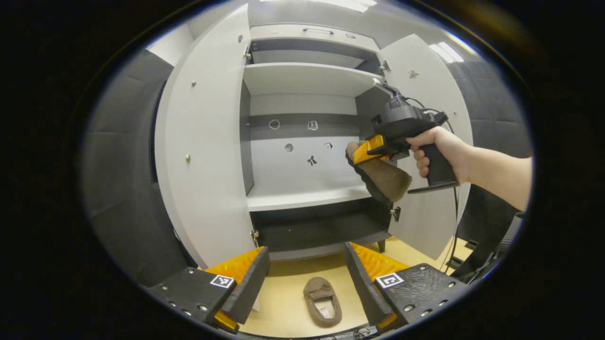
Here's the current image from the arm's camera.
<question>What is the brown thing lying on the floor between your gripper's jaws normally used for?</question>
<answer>Wearing on a foot</answer>
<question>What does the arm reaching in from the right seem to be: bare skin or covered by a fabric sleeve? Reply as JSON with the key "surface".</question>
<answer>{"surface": "bare skin"}</answer>
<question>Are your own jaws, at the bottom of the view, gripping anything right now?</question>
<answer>No, your jaws are open and aren't gripping anything.</answer>
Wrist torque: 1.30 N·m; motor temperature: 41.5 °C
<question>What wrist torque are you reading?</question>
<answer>1.30 N·m</answer>
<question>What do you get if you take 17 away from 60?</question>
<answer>Taking 17 away from 60 leaves 43.</answer>
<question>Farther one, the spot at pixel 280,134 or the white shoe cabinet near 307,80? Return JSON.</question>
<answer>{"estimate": "spot at pixel 280,134"}</answer>
